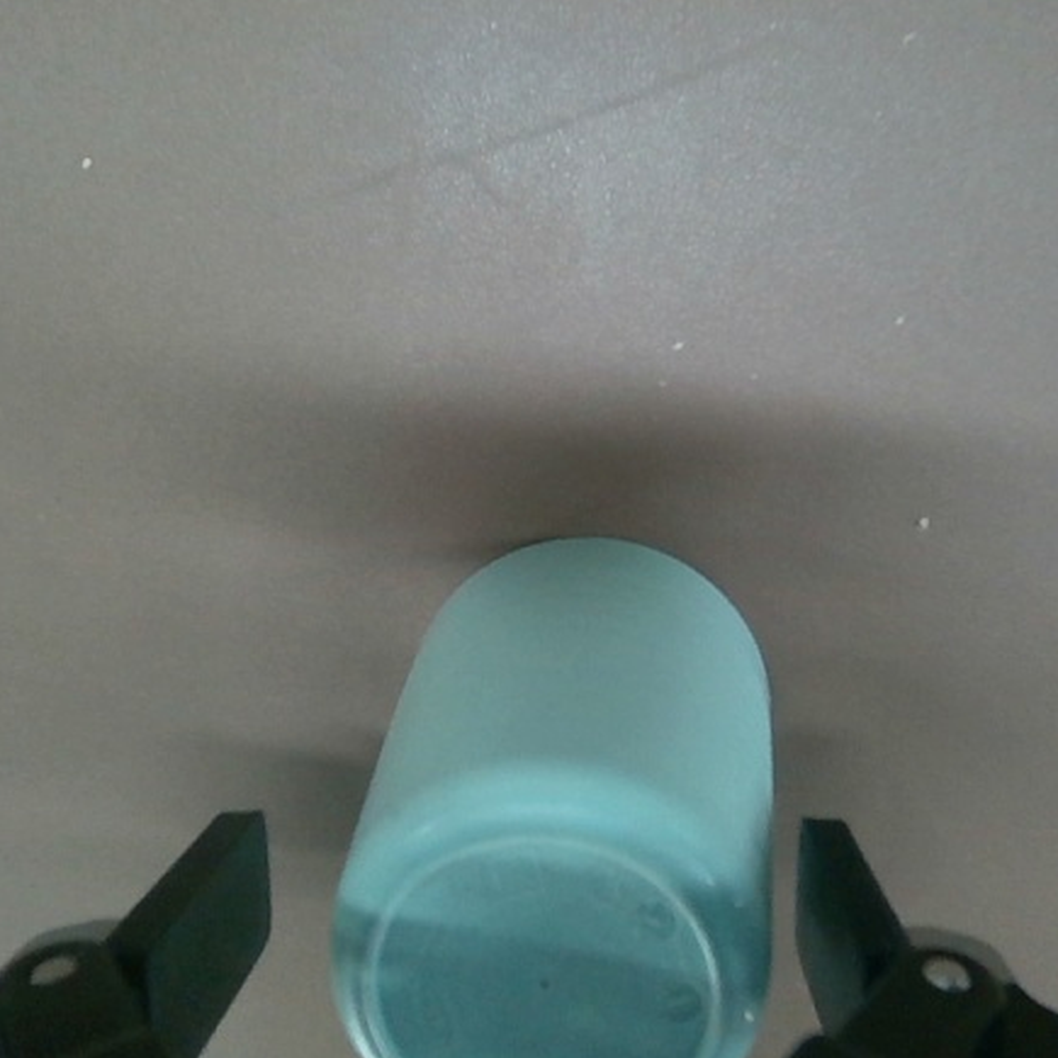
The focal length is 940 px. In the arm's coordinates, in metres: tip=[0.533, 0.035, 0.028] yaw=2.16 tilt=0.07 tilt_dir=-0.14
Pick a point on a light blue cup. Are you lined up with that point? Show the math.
Light blue cup: at (553, 918)
Going straight down, the gripper lands at: (542, 844)
Gap right in the picture ≈ 0.006 m
Gap up in the picture ≈ 0.019 m (measured parallel to the ground, though from here the point appears below the landing spot)
Picture right, in the arm's axes = (cos(yaw), sin(yaw)) = (cos(2.16), sin(2.16)) = (-0.556, 0.831)
Picture up, in the arm's axes = (-sin(yaw), cos(yaw)) = (-0.831, -0.556)
Move = gap right × picture right + gap up × picture up = 0.006 × (-0.556, 0.831) + 0.019 × (-0.831, -0.556) = (-0.019, -0.006) m
Target = tip + move = (0.533, 0.035) + (-0.019, -0.006) = (0.514, 0.029) m
Distance to move = √((-0.019)² + (-0.006)²) = 0.01992 m
Lined up (within 0.02 m)? 0.01992 < 0.02, so yes
